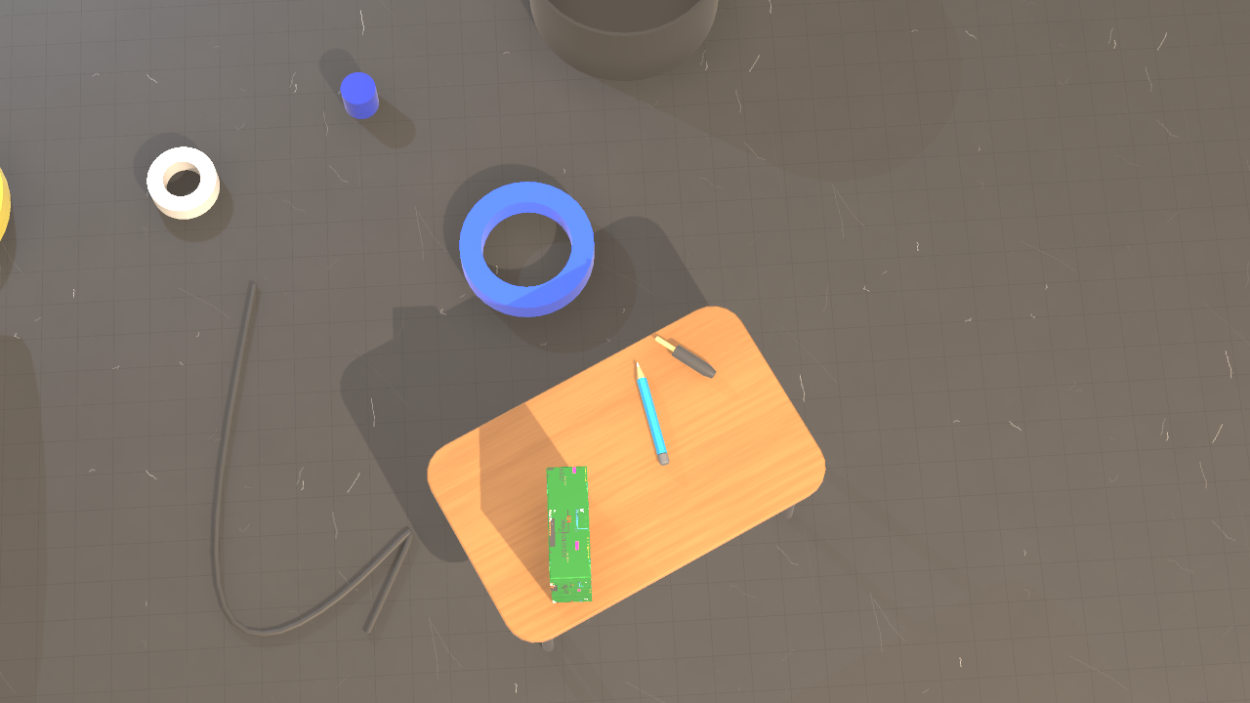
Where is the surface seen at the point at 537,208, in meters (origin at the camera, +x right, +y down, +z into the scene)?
(-0.074, -0.121, 2.075)

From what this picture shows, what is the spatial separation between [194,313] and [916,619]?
25.59 inches

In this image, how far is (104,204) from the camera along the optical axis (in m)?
2.09

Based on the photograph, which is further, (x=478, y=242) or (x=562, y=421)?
(x=478, y=242)

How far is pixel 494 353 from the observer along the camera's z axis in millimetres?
2046

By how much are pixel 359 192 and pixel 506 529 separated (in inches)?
14.57

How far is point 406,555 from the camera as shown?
6.525ft

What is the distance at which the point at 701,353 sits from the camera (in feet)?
6.32

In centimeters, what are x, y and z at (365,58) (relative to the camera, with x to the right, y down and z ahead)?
(-22.5, -25.5, 213.1)

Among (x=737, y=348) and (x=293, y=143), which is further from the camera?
(x=293, y=143)

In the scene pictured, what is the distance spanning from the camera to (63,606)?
1.98 m

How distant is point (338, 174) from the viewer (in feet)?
6.88

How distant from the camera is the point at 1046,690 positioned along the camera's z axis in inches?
77.06

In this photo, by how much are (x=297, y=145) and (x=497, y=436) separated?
14.35 inches

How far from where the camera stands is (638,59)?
208.1cm

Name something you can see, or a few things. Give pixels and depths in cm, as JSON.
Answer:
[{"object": "box", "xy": [568, 534], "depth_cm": 179.5}]

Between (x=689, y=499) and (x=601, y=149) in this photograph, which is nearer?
(x=689, y=499)

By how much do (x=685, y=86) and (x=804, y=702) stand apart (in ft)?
1.78
